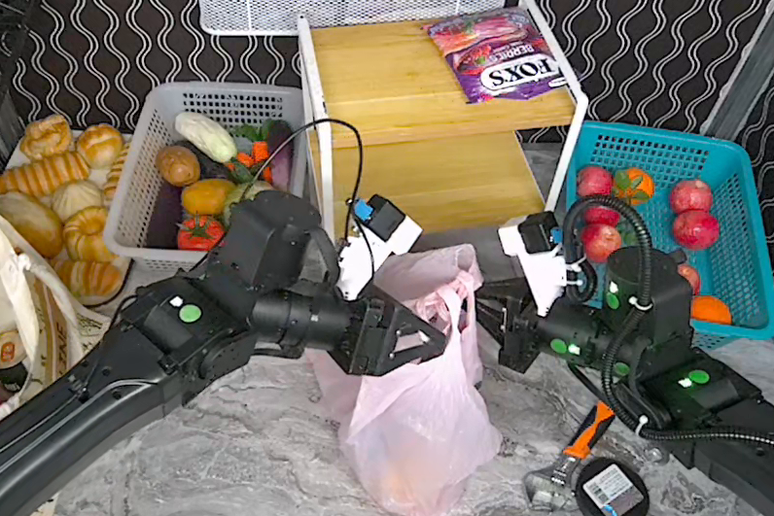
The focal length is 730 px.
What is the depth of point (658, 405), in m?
0.59
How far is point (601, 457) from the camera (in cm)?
89.9
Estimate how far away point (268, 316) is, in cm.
59.2
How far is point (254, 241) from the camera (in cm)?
54.4
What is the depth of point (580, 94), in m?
0.79
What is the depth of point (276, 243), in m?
0.55
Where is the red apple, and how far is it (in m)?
(694, 230), 1.056 m
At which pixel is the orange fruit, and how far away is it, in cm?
(710, 308), 96.4 cm
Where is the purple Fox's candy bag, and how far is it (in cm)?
(496, 56), 81.8 cm
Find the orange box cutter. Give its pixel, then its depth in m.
(583, 440), 0.901 m
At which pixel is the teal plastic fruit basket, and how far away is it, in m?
(691, 197), 1.102 m
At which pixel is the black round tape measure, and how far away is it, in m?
(613, 497), 0.847 m
